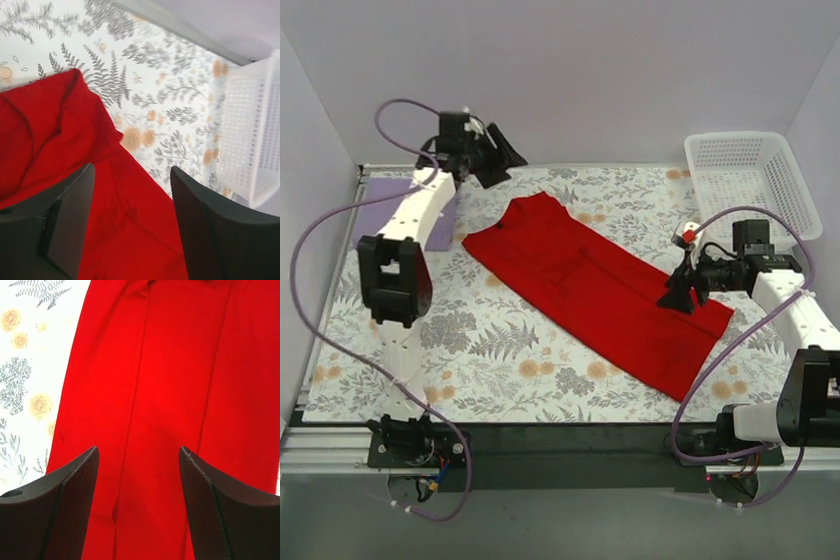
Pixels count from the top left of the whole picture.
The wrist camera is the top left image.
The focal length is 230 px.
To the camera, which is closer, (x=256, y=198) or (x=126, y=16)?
(x=126, y=16)

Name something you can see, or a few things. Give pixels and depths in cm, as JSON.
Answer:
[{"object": "red t-shirt", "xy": [38, 145], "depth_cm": 24.4}]

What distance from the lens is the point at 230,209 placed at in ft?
0.259

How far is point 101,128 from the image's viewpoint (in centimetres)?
29.6

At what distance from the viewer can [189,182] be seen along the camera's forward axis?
0.111m

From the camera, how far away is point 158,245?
1.472 ft

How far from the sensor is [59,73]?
0.838ft

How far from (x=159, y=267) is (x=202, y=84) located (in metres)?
0.391

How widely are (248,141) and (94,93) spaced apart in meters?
0.377

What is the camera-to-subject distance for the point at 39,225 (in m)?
0.065

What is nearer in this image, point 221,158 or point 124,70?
point 124,70

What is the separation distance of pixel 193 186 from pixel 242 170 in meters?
0.473

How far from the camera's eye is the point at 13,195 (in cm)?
22.9

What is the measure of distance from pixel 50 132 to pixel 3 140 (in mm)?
49

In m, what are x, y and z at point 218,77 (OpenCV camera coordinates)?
(0.178, -0.142, 0.526)

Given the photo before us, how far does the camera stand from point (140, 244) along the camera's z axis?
1.336 feet

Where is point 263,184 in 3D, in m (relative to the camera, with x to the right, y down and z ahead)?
(0.336, 0.122, 0.629)

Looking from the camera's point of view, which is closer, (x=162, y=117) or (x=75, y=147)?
(x=75, y=147)
